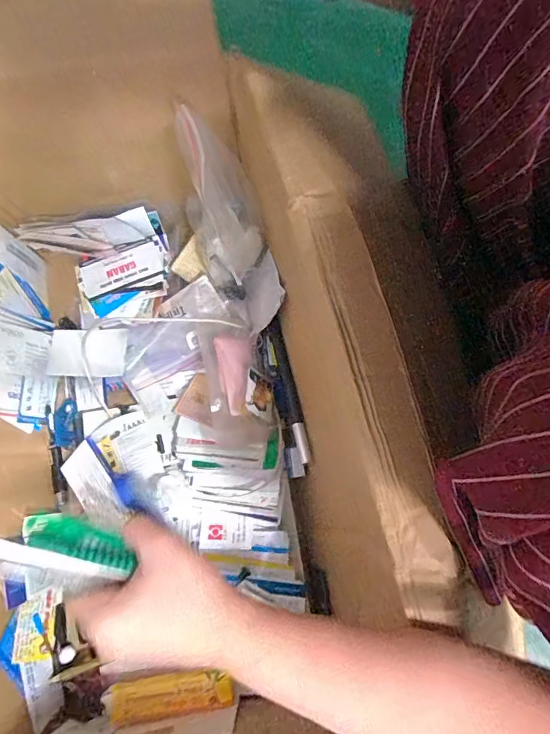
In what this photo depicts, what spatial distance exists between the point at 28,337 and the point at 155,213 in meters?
0.19

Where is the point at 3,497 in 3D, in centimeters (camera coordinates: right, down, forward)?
(-25.2, 12.1, 42.5)

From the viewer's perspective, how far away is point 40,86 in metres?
0.33

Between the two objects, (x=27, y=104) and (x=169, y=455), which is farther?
(x=169, y=455)

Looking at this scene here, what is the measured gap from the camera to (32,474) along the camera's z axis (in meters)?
0.47

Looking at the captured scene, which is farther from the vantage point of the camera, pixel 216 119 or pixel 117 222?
pixel 117 222

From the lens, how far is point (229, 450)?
0.47 meters

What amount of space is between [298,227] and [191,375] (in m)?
0.25

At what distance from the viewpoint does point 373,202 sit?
1.029 feet

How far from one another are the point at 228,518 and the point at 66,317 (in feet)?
0.98

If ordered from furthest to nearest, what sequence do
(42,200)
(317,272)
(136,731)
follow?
(42,200) → (136,731) → (317,272)

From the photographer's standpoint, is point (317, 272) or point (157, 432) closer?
point (317, 272)

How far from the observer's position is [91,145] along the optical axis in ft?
1.31

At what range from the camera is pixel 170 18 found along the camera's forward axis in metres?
0.33

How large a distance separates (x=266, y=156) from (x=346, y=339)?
0.531 feet

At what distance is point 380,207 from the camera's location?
0.31 m

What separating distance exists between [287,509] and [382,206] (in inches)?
11.54

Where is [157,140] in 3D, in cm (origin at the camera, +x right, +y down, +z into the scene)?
(-10.4, -20.0, 40.5)

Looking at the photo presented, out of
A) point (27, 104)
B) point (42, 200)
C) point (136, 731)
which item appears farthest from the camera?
point (42, 200)

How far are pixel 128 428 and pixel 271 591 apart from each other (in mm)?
212

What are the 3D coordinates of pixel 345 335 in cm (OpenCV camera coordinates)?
(4.5, -2.0, 29.3)

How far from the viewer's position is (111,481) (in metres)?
0.46

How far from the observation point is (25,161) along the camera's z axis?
404mm
